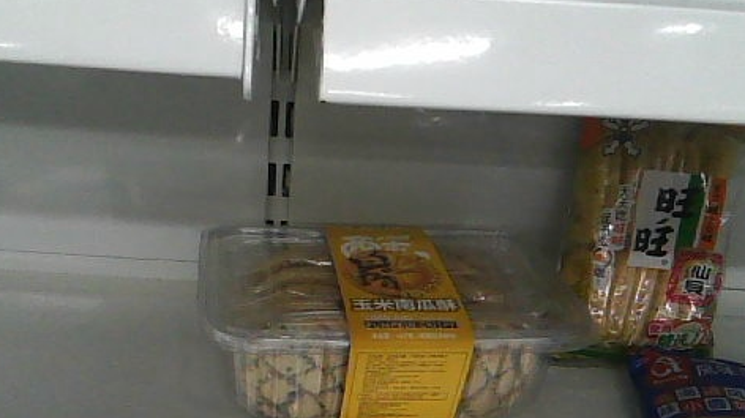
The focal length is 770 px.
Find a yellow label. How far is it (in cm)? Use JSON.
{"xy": [408, 320], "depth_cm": 45.3}
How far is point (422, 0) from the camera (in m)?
0.201
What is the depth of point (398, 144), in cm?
60.6
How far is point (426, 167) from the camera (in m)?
0.616
